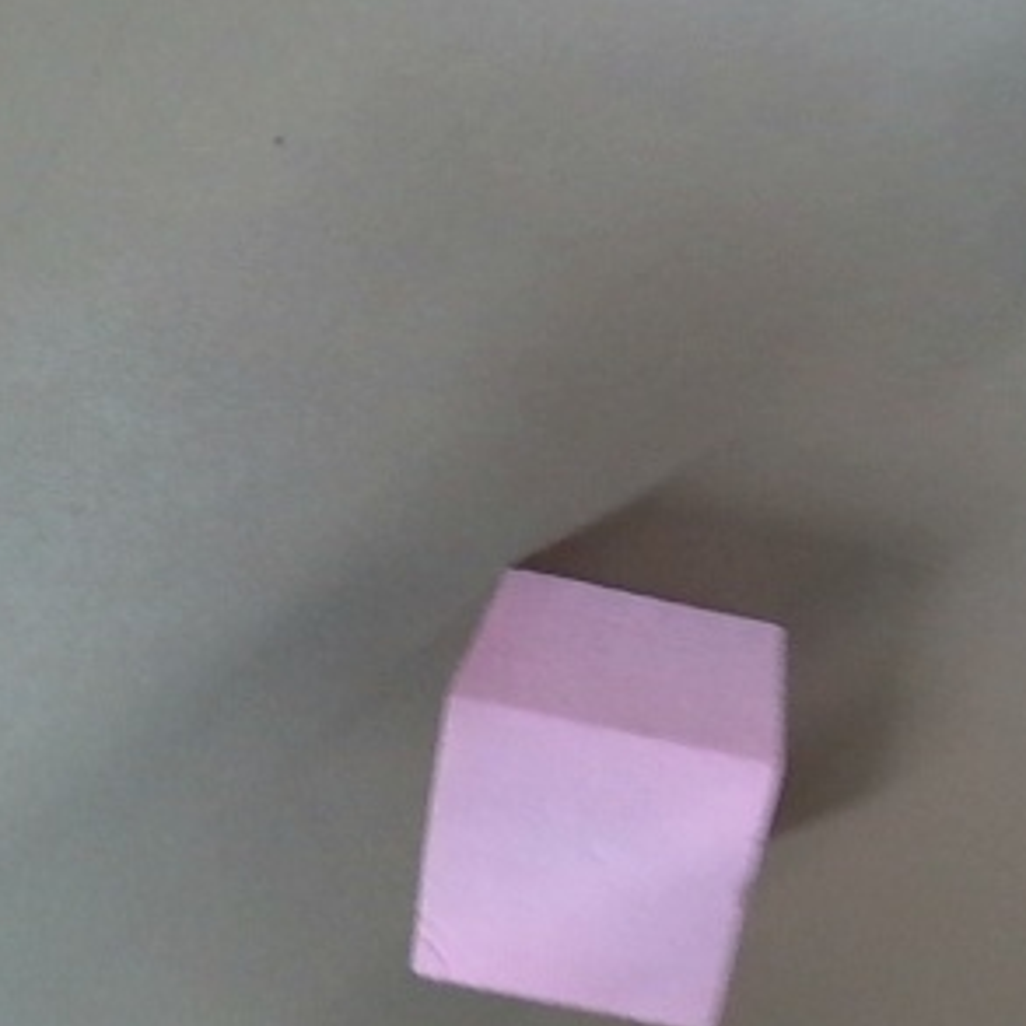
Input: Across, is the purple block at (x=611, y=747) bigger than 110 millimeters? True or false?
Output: false
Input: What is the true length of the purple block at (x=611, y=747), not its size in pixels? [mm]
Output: 82 millimeters
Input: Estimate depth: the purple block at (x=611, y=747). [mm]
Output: 227 millimeters
